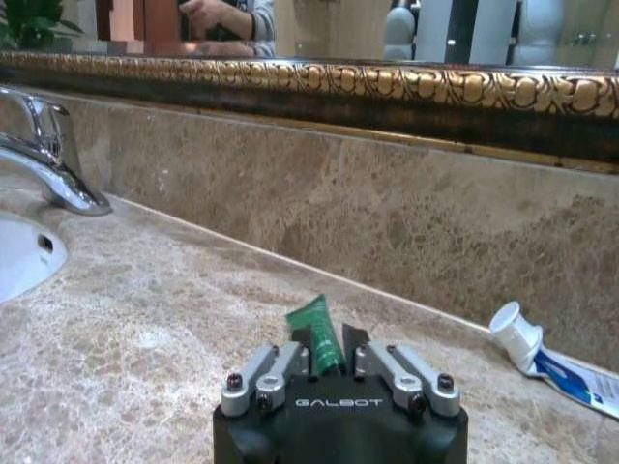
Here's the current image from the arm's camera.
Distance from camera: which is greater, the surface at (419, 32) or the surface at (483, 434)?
The surface at (419, 32)
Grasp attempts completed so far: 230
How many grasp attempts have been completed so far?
A total of 230 grasp attempts have been completed so far.
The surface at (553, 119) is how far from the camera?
254 millimeters
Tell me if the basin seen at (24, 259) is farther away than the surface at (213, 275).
Yes
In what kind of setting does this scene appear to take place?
The scene appears to take place at a washroom sink counter with a mirror above it.
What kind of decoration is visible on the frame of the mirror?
The frame of the mirror bears an ornate, raised gold pattern.
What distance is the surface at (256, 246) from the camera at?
422 millimeters
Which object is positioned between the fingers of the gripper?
A green tube is positioned between the fingers of the gripper.
